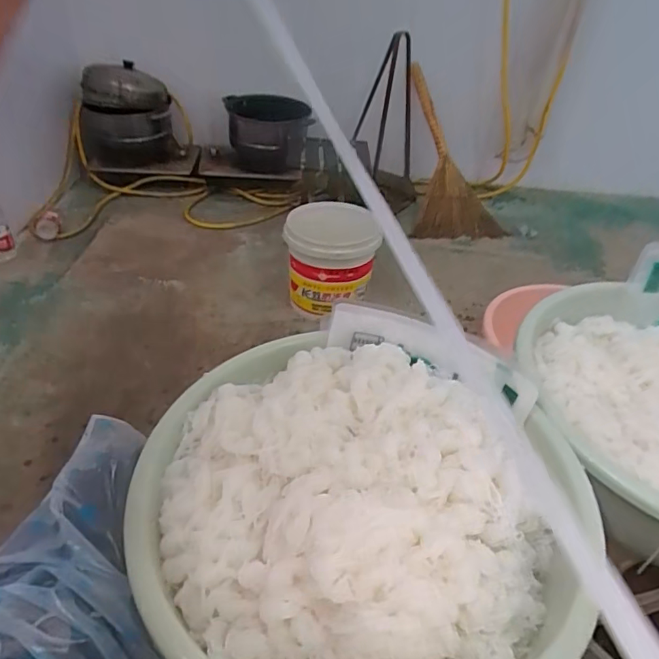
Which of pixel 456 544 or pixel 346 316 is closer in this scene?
pixel 456 544

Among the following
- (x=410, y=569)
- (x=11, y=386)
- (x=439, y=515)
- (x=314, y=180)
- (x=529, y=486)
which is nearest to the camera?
(x=410, y=569)

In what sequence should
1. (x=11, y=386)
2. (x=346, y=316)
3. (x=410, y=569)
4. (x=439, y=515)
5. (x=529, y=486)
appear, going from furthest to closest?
(x=11, y=386), (x=346, y=316), (x=529, y=486), (x=439, y=515), (x=410, y=569)

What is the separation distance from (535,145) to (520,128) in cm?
10.7

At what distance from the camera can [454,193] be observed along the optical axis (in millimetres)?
1935

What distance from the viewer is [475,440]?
56.8cm

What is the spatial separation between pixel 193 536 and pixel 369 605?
0.18 m

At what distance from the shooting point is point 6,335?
1.33 m

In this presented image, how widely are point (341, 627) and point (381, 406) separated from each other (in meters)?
0.25

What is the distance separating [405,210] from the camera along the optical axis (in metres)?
2.08

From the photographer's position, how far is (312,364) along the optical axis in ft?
2.15

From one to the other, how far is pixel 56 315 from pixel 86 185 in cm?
90.4

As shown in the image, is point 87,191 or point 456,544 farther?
point 87,191

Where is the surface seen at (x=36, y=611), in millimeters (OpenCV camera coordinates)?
(-251, 242, 440)

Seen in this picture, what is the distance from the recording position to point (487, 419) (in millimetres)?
596

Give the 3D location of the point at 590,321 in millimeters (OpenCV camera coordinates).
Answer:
(428, -12, 843)

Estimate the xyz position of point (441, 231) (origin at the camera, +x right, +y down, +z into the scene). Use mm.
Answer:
(417, -366, 1912)

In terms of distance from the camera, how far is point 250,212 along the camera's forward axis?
6.638 ft

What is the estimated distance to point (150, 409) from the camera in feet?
3.79

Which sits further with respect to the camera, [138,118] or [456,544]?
[138,118]

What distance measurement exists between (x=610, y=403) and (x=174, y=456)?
0.58 m

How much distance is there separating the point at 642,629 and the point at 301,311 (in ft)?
3.70

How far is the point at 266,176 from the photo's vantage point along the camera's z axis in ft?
6.57
